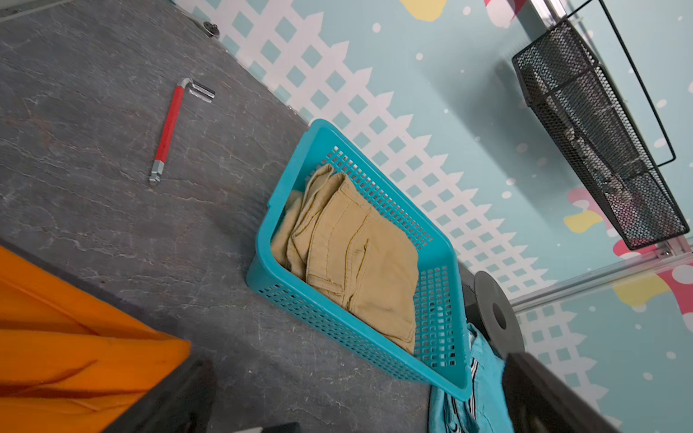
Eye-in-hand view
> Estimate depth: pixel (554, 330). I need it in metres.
0.866 meters
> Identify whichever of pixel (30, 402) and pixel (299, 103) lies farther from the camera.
Pixel (299, 103)
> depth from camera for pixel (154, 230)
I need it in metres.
0.328 meters
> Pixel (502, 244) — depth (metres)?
0.813 meters
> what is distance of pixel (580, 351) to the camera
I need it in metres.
0.791 meters
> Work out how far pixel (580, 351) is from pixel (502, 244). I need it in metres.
0.322 meters
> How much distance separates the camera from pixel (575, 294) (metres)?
0.869 meters
